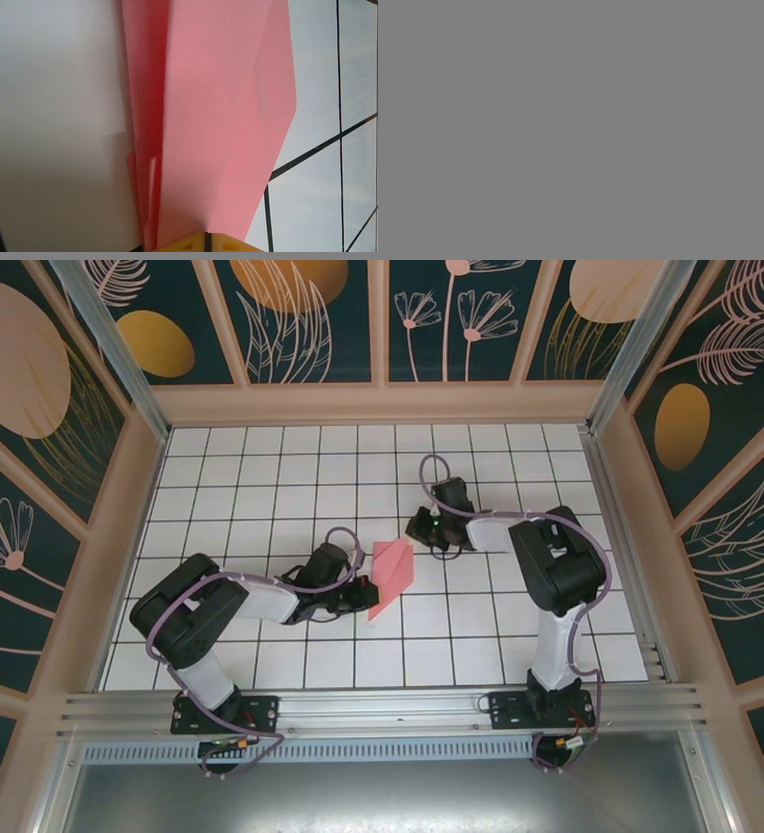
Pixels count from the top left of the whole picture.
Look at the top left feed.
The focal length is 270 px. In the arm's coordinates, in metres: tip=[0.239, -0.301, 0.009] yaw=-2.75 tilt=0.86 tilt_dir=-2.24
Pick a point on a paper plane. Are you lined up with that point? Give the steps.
Paper plane: pixel (218, 109)
Spot straight below the gripper: (197, 242)
Gap right in the image ≈ 0.004 m
Gap up in the image ≈ 0.048 m
Image right, in the arm's axes = (cos(yaw), sin(yaw)) = (cos(-2.75), sin(-2.75)) = (-0.924, -0.382)
Image up, in the arm's axes = (-sin(yaw), cos(yaw)) = (0.382, -0.924)
Move = gap right × image right + gap up × image up = 0.004 × (-0.924, -0.382) + 0.048 × (0.382, -0.924) = (0.015, -0.046) m
New position = tip + move = (0.239, -0.301) + (0.015, -0.046) = (0.254, -0.347) m
Distance to move = √(0.015² + (-0.046)²) = 0.048 m
Lined up (within 0.02 m)? 0.048 ≥ 0.02, so no
